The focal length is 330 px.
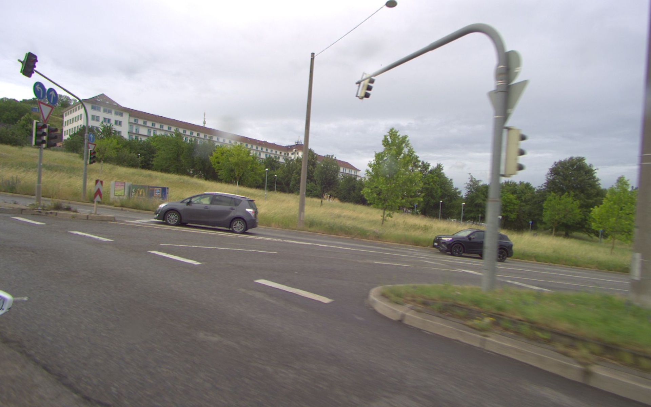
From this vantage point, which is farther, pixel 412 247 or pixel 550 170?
pixel 550 170

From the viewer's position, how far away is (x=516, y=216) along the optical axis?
69507 millimetres

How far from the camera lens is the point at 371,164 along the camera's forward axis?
87.6 feet

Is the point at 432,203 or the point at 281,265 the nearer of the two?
the point at 281,265

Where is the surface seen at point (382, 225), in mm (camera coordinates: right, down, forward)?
(4440, 939, 26577)

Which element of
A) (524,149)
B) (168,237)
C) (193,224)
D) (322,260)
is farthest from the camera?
(193,224)

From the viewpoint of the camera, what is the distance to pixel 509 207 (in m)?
67.6

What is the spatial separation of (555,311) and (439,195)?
61075 mm

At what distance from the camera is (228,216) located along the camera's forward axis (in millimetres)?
14557

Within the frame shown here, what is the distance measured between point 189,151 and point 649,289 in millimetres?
71879

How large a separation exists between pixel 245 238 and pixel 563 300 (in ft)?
33.1

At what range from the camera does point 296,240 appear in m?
15.4

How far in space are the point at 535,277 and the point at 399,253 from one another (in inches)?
210

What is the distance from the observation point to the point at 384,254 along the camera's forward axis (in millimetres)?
13904

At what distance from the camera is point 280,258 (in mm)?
8818

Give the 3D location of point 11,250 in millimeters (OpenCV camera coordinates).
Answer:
(-5728, 664, 6076)

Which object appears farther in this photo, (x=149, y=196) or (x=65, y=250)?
(x=149, y=196)

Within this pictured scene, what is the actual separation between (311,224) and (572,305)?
17.1 metres

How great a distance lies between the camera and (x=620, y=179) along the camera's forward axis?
95.7ft

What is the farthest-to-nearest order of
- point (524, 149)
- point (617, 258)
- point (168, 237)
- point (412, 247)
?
point (617, 258) > point (412, 247) > point (168, 237) > point (524, 149)

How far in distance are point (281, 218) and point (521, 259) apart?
16.2m

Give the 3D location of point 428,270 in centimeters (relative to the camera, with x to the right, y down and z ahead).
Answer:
(306, 169, 1009)

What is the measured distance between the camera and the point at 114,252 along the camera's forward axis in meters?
6.89
